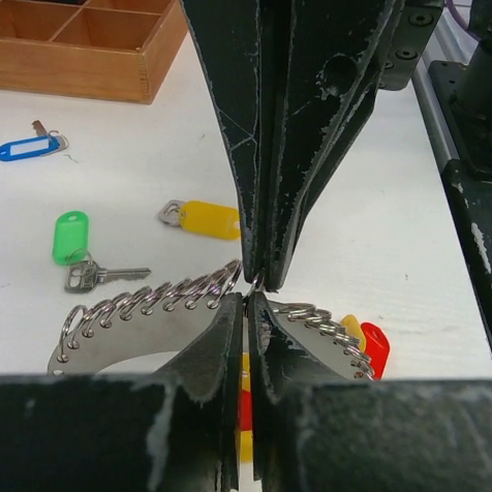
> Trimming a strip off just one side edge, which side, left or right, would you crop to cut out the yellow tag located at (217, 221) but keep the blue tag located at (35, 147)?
right
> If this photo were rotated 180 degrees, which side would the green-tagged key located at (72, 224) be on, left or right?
right
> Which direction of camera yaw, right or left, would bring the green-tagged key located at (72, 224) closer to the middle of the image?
left
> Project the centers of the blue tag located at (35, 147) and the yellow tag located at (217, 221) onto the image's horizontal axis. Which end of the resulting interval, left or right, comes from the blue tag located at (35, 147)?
left
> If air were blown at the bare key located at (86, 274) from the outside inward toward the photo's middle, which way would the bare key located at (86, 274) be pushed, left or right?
right
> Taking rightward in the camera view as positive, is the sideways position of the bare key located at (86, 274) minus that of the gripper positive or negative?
negative
